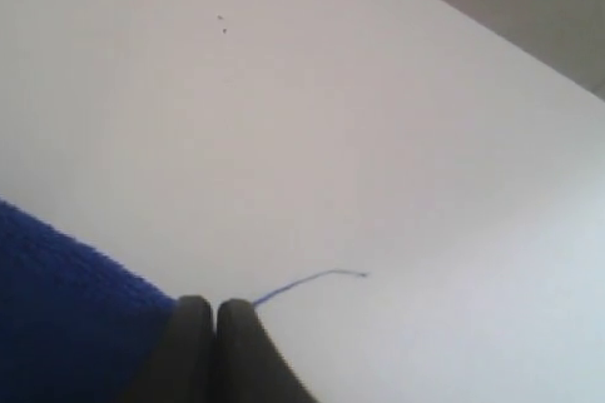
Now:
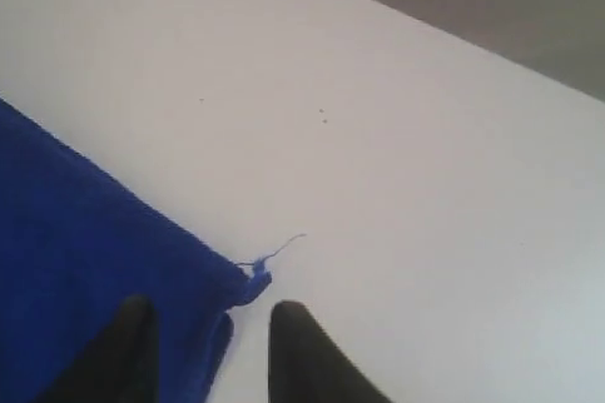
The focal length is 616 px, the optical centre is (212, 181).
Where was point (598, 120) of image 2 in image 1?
[503, 66]
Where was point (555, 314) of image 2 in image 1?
[463, 271]
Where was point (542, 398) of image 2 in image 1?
[451, 370]
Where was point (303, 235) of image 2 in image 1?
[174, 160]
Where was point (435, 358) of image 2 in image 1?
[330, 319]
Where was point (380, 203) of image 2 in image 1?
[271, 129]
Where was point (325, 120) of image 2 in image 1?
[209, 25]
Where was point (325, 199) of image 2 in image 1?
[204, 118]
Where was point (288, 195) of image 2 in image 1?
[158, 108]
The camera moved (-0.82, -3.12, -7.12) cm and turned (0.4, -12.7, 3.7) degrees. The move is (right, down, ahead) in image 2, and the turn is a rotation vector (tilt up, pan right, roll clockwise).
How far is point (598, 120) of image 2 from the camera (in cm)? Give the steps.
Match in image 1: (503, 66)
Lens distortion: small
Without the rotation = (503, 66) rotated by (-0.4, 12.7, -3.7) degrees = (683, 28)
Disparity in y = 28 - 120 = -92 px
Pixels from centre = 28 - 181 = -153 px
Depth = (focal length * move down - pixels from centre * move ahead) / disparity = (616 * (-3.12) - (-153) * (-7.12)) / (-92) = (-1921.92 - 1089.36) / (-92) = -3011.28 / (-92) = 32.7 cm
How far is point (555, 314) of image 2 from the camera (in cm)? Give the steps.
Match in image 1: (463, 271)
Lens distortion: small
Without the rotation = (463, 271) rotated by (-0.4, 12.7, -3.7) degrees = (648, 264)
Disparity in x = 648 - 555 = 93 px
Pixels from centre = 648 - 212 = 436 px
Depth = (focal length * move right - pixels from centre * move ahead) / disparity = (616 * (-0.82) - 436 * (-7.12)) / 93 = (-505.12 - (-3104.32)) / 93 = 2599.2 / 93 = 27.9 cm
